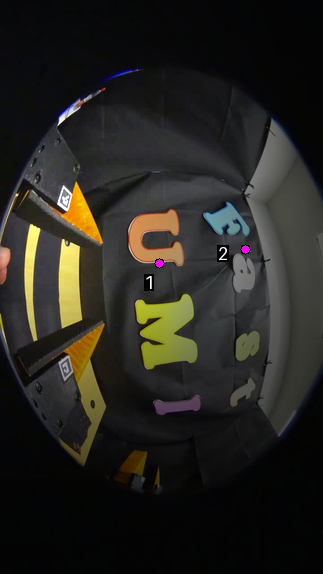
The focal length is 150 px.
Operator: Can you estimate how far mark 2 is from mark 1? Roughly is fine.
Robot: 62 centimeters or so.
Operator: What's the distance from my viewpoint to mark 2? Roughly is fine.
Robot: It's 72 centimeters away.
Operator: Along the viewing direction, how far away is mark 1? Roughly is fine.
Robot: Close to 66 centimeters.
